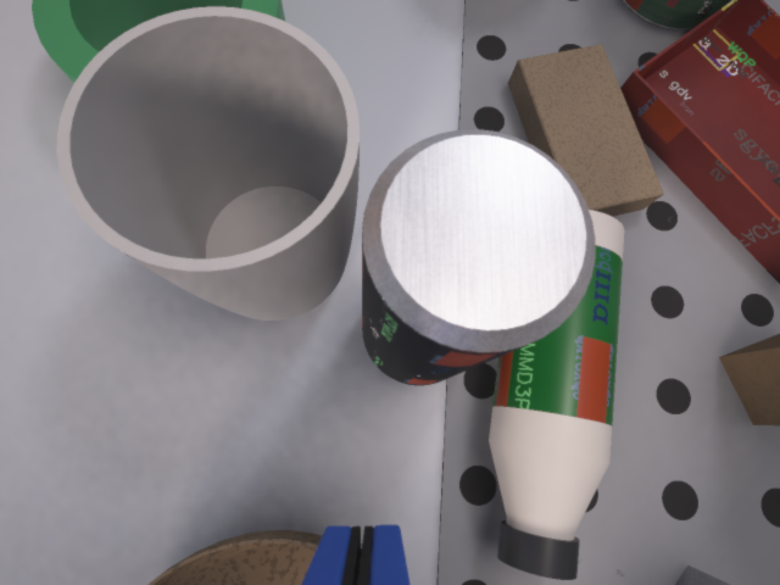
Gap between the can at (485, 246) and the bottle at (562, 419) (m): 0.009
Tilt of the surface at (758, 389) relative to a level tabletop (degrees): 90
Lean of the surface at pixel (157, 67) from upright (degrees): 1
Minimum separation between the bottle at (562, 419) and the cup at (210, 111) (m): 0.073
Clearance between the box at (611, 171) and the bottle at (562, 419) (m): 0.011
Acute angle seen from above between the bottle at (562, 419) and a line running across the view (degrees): 80
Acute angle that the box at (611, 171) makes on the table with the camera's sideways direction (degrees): 76
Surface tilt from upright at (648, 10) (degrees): 1
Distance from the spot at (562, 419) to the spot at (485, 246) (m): 0.106
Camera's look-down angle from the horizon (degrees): 76
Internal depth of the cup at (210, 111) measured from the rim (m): 0.104
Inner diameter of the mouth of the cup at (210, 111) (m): 0.079
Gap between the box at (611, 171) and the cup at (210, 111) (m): 0.104
